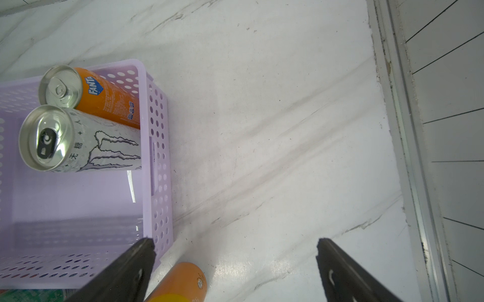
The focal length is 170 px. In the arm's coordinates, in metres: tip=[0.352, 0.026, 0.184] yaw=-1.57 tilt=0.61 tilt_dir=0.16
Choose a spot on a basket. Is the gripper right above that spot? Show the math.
Basket: pixel (73, 218)
Going straight down, the gripper lands at: (248, 202)
Gap right in the image ≈ -0.308 m
Gap up in the image ≈ -0.035 m
Image right, in the arm's axes = (cos(yaw), sin(yaw)) = (cos(-1.57), sin(-1.57)) = (0.001, -1.000)
Image up, in the arm's axes = (-sin(yaw), cos(yaw)) = (1.000, 0.001)
Move = gap right × image right + gap up × image up = -0.308 × (0.001, -1.000) + (-0.035) × (1.000, 0.001) = (-0.035, 0.308) m
Target = tip + move = (0.352, 0.026) + (-0.035, 0.308) = (0.317, 0.334) m
Length of the move = √((-0.035)² + 0.308²) = 0.310 m
Lined up (within 0.02 m)? 0.310 ≥ 0.02, so no
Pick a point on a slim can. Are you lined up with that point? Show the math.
Slim can: pixel (68, 141)
Going straight down, the gripper lands at: (248, 202)
Gap right in the image ≈ -0.149 m
Gap up in the image ≈ 0.063 m
Image right, in the arm's axes = (cos(yaw), sin(yaw)) = (cos(-1.57), sin(-1.57)) = (0.001, -1.000)
Image up, in the arm's axes = (-sin(yaw), cos(yaw)) = (1.000, 0.001)
Move = gap right × image right + gap up × image up = -0.149 × (0.001, -1.000) + 0.063 × (1.000, 0.001) = (0.063, 0.149) m
Target = tip + move = (0.352, 0.026) + (0.063, 0.149) = (0.415, 0.175) m
Length of the move = √(0.063² + 0.149²) = 0.162 m
Lined up (within 0.02 m)? 0.162 ≥ 0.02, so no
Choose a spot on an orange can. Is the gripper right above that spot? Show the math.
Orange can: pixel (182, 286)
Going straight down, the gripper lands at: (248, 202)
Gap right in the image ≈ -0.079 m
Gap up in the image ≈ -0.089 m
Image right, in the arm's axes = (cos(yaw), sin(yaw)) = (cos(-1.57), sin(-1.57)) = (0.001, -1.000)
Image up, in the arm's axes = (-sin(yaw), cos(yaw)) = (1.000, 0.001)
Move = gap right × image right + gap up × image up = -0.079 × (0.001, -1.000) + (-0.089) × (1.000, 0.001) = (-0.089, 0.079) m
Target = tip + move = (0.352, 0.026) + (-0.089, 0.079) = (0.263, 0.105) m
Length of the move = √((-0.089)² + 0.079²) = 0.119 m
Lined up (within 0.02 m)? 0.119 ≥ 0.02, so no
